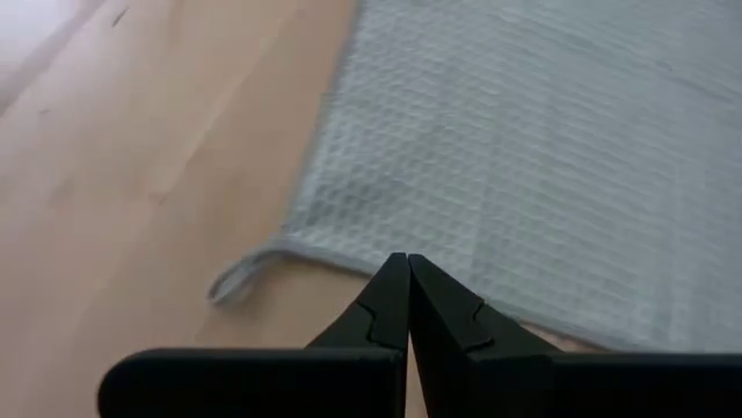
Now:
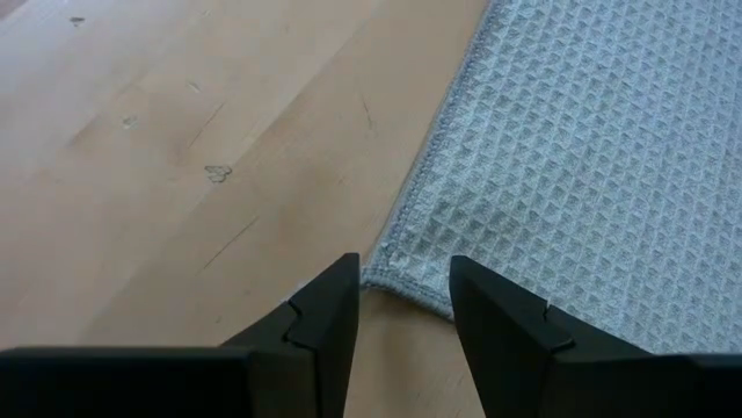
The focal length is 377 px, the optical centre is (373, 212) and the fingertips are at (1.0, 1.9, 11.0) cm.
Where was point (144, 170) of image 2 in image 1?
[105, 206]
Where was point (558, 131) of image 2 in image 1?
[409, 118]
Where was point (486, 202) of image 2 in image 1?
[356, 180]
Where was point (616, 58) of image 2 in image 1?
[451, 54]
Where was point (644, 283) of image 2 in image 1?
[492, 218]
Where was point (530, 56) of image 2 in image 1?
[381, 67]
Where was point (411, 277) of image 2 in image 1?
[306, 242]
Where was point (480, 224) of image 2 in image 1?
[354, 197]
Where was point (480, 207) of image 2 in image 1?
[352, 184]
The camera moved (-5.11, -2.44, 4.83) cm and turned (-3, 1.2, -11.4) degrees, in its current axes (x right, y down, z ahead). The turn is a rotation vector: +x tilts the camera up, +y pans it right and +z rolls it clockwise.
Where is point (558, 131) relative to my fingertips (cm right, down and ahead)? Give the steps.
In image 1: (409, 118)
Lens distortion: small
Corrected for the turn = (409, 118) rotated by (3, -1.2, 11.4) degrees = (422, 105)
Parallax in x = 422 - 558 = -136 px
Pixels from centre = 422 - 373 = 49 px
Depth = (focal length × move right - pixels from centre × move ahead) / parallax = (377 × (-5.11) - 49 × 4.83) / (-136) = (-1926.47 - 236.67) / (-136) = -2163.14 / (-136) = 15.9 cm
Right of the camera = (x - centre x) × depth / focal length = (558 - 373) × 15.9 / 377 = 7.8 cm
Down from the camera = (y - centre y) × depth / focal length = (131 - 212) × 15.9 / 377 = -3.4 cm
From the fingertips = (right, down, depth) - fingertips = (7.8, -3.4, 15.9) - (1.0, 1.9, 11.0) = (6.8, -5.3, 4.9) cm
Between the fingers? no
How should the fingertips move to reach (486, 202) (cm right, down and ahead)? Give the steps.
In image 1: (356, 180)
Lens distortion: small
Corrected for the turn = (356, 180) rotated by (3, -1.2, 11.4) degrees = (357, 157)
Parallax in x = 357 - 486 = -129 px
Pixels from centre = 357 - 373 = -16 px
Depth = (focal length × move right - pixels from centre × move ahead) / parallax = (377 × (-5.11) - (-16) × 4.83) / (-129) = (-1926.47 - (-77.28)) / (-129) = -1849.19 / (-129) = 14.3 cm
Right of the camera = (x - centre x) × depth / focal length = (486 - 373) × 14.3 / 377 = 4.3 cm
Down from the camera = (y - centre y) × depth / focal length = (202 - 212) × 14.3 / 377 = -0.4 cm
From the fingertips = (right, down, depth) - fingertips = (4.3, -0.4, 14.3) - (1.0, 1.9, 11.0) = (3.3, -2.3, 3.3) cm
Between the fingers? no
